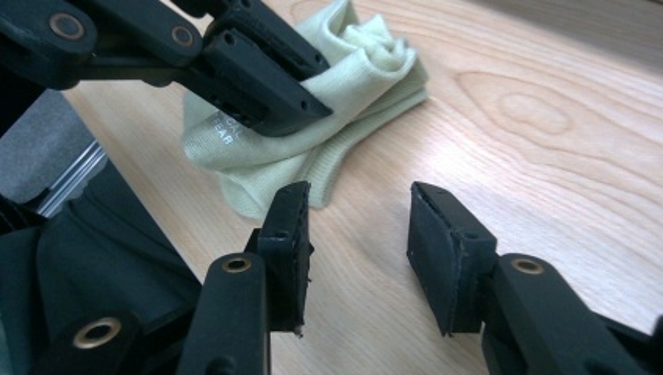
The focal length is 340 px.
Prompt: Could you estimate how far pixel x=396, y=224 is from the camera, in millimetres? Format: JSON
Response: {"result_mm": 122}

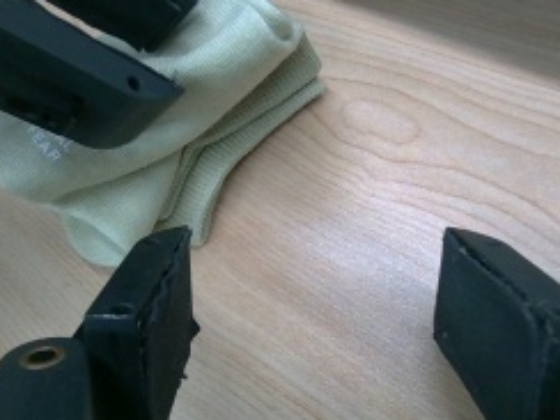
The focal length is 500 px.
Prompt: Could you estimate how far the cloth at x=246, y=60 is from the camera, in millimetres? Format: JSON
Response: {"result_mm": 104}

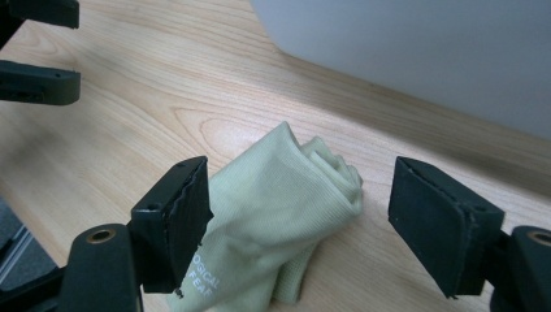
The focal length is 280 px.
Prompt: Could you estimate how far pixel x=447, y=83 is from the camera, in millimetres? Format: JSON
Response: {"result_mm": 117}

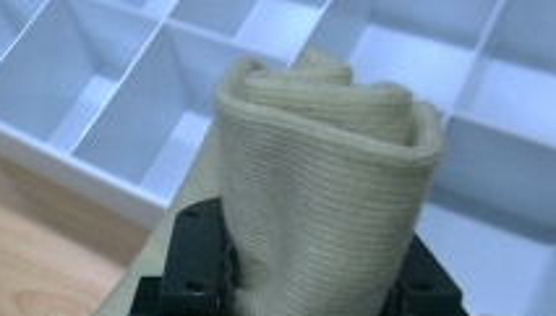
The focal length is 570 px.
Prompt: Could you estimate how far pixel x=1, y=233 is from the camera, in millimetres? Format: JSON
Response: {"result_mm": 269}

